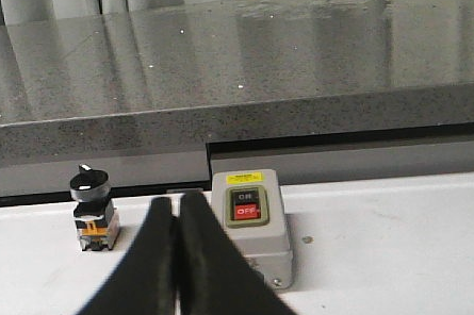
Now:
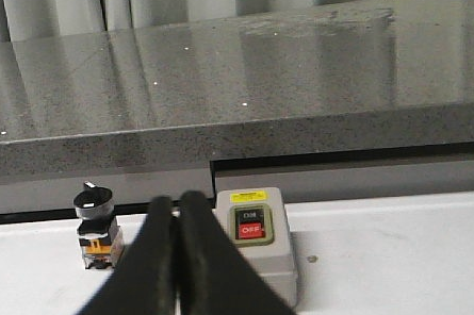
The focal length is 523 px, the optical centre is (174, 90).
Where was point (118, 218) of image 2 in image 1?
[114, 201]
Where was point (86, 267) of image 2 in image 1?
[83, 249]
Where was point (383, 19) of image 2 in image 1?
[380, 1]
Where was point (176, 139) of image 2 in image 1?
[172, 122]
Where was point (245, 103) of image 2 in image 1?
[241, 86]
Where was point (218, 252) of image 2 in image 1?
on the gripper
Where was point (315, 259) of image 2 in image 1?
[311, 239]
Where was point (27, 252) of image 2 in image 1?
[23, 235]
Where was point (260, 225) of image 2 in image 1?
[255, 206]
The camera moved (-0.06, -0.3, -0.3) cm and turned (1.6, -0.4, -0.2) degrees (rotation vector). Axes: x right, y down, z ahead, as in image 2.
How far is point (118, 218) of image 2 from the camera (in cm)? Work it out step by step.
Same point in image 1: (114, 201)
Lens distortion: small
Without the rotation = (114, 201) rotated by (-1.6, 0.4, 0.2) degrees = (117, 216)
Disparity in y = 216 − 218 = -2 px, too small to triangulate
Depth by eye ≈ 54.9 cm
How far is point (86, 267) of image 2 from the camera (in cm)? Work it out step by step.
Same point in image 1: (83, 249)
Lens distortion: small
Without the rotation = (83, 249) rotated by (-1.6, 0.4, 0.2) degrees = (85, 265)
Disparity in y = 265 − 267 = -2 px, too small to triangulate
Depth by eye ≈ 47.0 cm
